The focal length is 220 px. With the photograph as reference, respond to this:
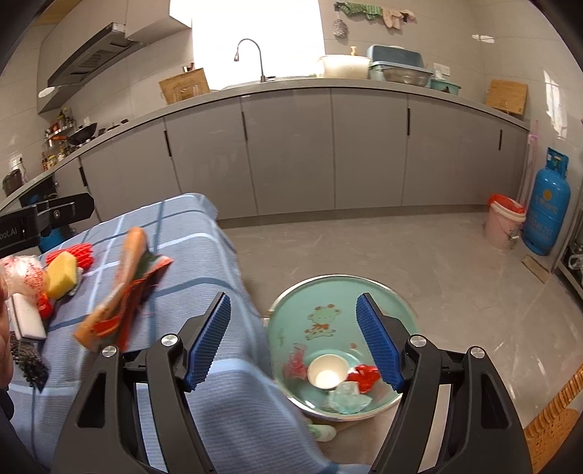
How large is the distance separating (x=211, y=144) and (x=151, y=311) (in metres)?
1.027

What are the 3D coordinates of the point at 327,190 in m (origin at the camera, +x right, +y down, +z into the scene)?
(0.188, -0.260, 1.164)

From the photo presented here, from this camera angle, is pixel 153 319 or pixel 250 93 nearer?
pixel 153 319

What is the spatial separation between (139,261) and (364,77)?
1.176 m

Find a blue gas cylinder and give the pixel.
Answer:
(548, 208)

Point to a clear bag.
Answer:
(20,274)

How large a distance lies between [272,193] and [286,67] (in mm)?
957

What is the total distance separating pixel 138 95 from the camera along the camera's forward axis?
4.017 feet

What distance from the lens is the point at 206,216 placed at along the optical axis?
15.01 inches

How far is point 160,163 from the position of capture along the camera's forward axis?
3.426 ft

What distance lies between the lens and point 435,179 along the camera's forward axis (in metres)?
1.102

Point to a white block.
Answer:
(27,317)

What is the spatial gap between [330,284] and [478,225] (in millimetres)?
1396

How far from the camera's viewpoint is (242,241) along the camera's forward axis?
3.922ft

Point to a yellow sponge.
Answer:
(62, 274)

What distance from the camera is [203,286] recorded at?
0.704 feet

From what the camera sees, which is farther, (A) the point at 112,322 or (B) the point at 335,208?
(B) the point at 335,208

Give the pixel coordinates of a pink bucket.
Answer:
(505, 222)

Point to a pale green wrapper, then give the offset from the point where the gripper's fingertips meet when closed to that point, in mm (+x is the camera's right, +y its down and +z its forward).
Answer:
[346,401], offset (76, 192, 122)

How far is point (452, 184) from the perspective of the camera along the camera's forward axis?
1113mm

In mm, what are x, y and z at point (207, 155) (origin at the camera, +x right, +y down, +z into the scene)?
(-434, -432, 1042)

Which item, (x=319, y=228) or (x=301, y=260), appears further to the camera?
(x=319, y=228)

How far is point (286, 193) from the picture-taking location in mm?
1174
